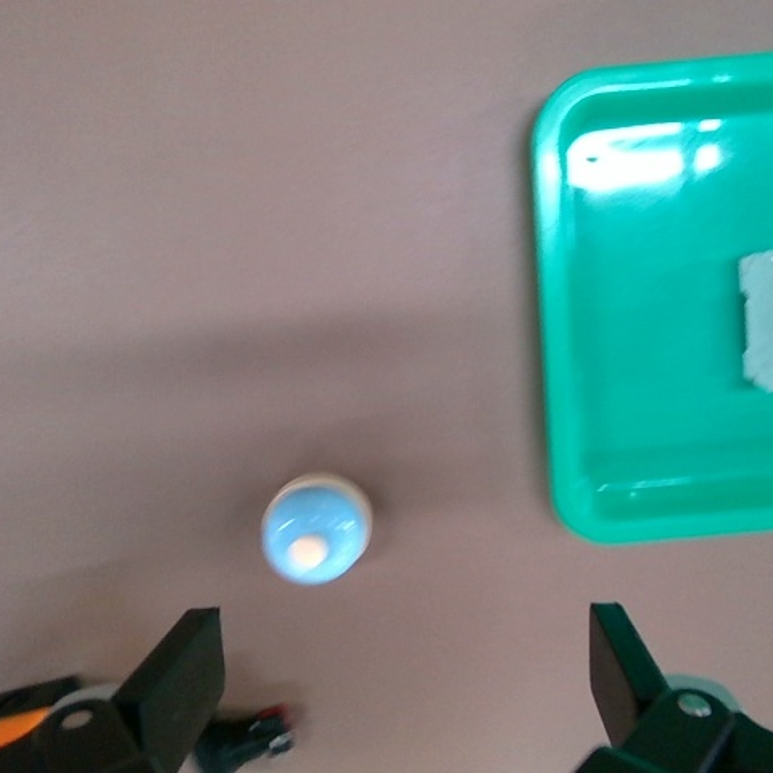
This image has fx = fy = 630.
width (the blue button): 0.064 m
distance from camera to the blue button: 0.358 m
